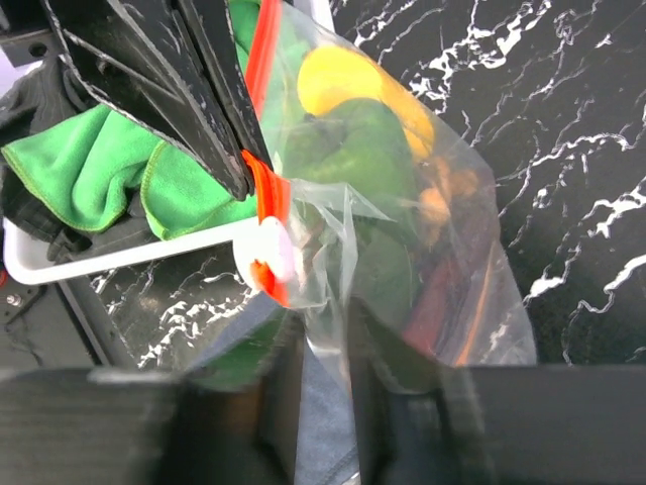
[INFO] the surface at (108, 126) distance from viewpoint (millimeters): 326
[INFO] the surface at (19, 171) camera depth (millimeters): 326
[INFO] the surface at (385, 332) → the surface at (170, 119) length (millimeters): 111
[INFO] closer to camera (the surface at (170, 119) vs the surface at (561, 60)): surface at (170, 119)
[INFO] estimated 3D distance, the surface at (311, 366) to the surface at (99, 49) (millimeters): 282
